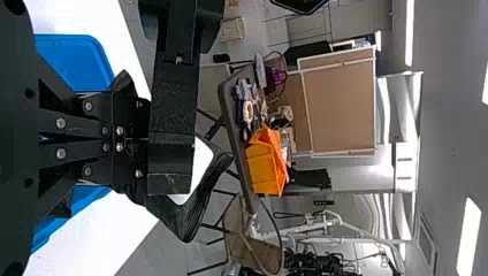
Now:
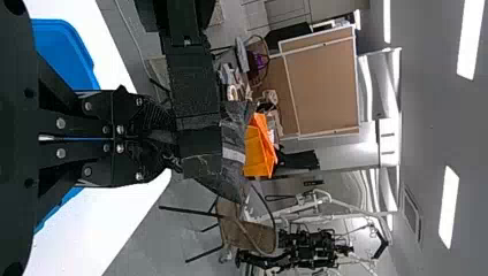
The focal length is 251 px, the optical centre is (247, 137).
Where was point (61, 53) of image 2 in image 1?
[85, 65]
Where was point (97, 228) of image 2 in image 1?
[101, 239]
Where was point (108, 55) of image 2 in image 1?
[130, 68]
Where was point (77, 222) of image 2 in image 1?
[83, 232]
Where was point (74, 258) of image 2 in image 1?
[75, 269]
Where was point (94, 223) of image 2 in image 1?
[100, 234]
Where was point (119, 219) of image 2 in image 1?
[124, 231]
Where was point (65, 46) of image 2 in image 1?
[89, 59]
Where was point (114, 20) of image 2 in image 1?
[140, 30]
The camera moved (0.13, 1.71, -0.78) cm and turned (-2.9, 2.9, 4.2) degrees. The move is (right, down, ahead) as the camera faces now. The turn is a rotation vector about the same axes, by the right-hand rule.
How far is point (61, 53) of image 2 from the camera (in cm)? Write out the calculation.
Same point in image 1: (85, 65)
Lens distortion: small
Without the rotation = (85, 65) rotated by (2.9, -2.9, -4.2) degrees = (58, 61)
Shift in y = 61 − 53 = 8 px, too small to triangulate
Depth by eye ≈ 40.2 cm
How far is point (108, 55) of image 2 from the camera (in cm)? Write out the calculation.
Same point in image 1: (130, 68)
Lens distortion: small
Without the rotation = (130, 68) rotated by (2.9, -2.9, -4.2) degrees = (107, 62)
Shift in y = 62 − 55 = 7 px, too small to triangulate
Depth by eye ≈ 53.1 cm
